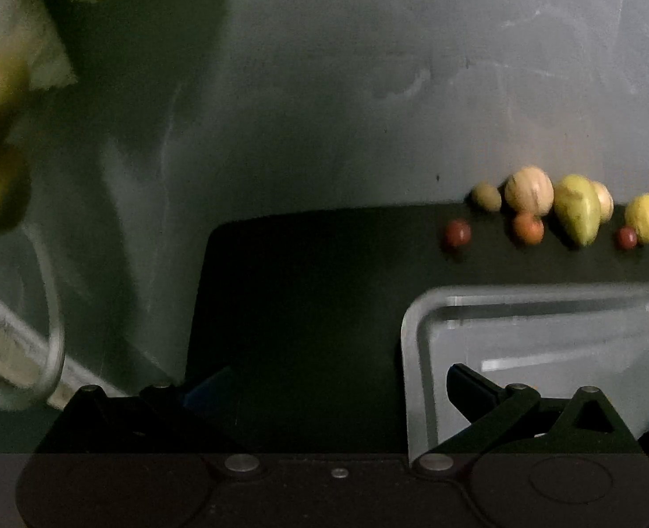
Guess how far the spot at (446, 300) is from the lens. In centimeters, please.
~22cm
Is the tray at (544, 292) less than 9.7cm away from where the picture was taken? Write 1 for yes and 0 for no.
0
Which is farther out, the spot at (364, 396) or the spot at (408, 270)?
The spot at (408, 270)
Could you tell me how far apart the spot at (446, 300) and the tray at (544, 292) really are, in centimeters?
~9cm
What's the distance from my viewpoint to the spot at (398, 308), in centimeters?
~25cm
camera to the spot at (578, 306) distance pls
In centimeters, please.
~22cm
